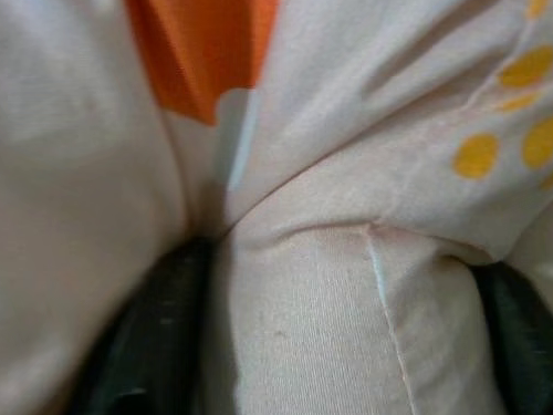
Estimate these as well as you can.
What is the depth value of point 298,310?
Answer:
0.079 m
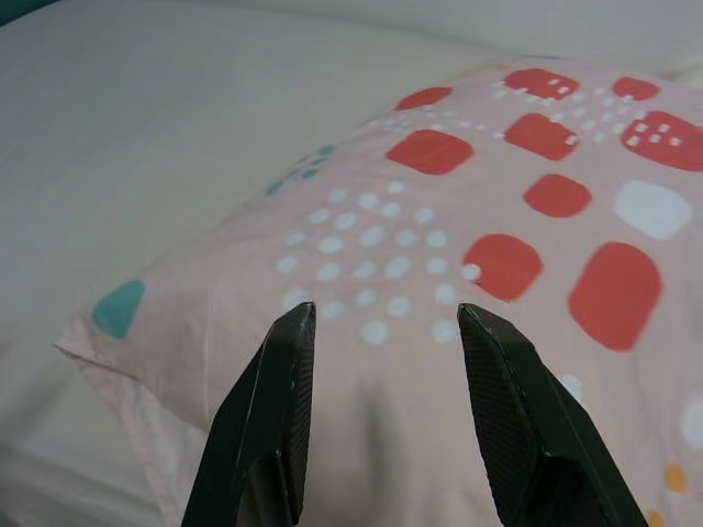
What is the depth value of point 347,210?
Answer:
0.305 m
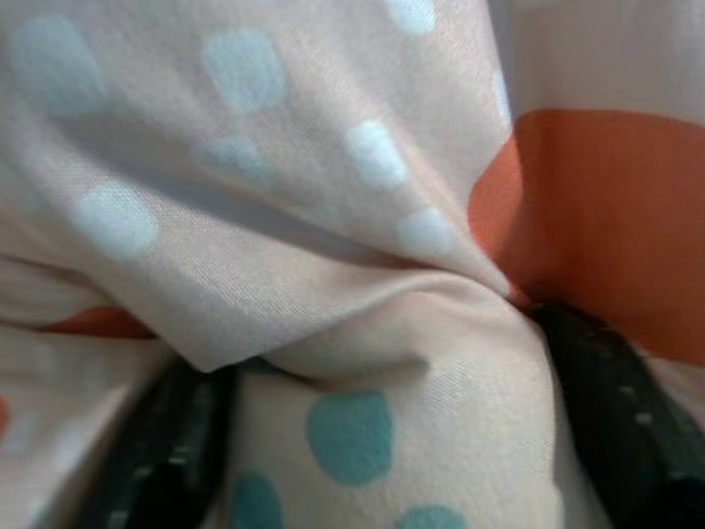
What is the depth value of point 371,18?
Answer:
0.061 m
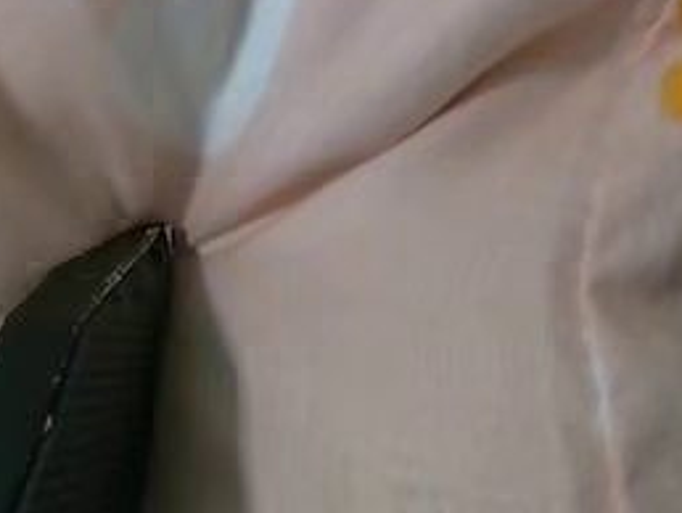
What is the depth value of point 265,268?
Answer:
0.109 m
